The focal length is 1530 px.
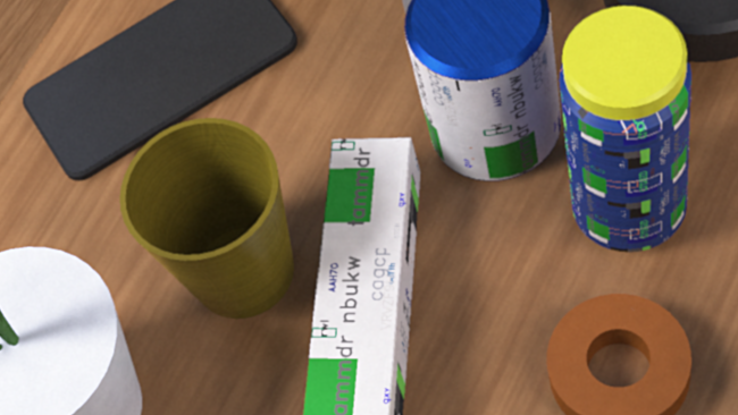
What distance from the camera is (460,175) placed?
85.9 cm

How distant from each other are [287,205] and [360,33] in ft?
0.400

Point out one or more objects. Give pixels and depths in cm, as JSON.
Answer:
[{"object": "cup", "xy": [209, 210], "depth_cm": 84.2}, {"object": "phone", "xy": [158, 72], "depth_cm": 91.8}, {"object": "box", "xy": [361, 320], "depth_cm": 78.1}]

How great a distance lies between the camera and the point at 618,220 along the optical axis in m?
0.783

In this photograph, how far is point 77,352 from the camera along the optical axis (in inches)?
29.05

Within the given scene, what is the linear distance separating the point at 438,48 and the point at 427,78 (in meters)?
0.020

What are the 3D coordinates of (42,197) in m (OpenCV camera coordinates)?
(-0.192, -0.006, 0.898)

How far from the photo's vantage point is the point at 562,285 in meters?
0.816

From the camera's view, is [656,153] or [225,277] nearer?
[656,153]

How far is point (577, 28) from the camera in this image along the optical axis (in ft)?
2.346

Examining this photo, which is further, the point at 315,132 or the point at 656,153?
the point at 315,132

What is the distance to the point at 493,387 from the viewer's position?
2.607 ft

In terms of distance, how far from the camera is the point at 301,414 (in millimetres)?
805

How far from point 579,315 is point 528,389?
0.153ft

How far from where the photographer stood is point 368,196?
816 mm

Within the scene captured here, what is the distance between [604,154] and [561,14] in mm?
193

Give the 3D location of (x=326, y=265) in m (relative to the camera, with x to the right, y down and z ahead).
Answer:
(-0.022, 0.031, 0.800)
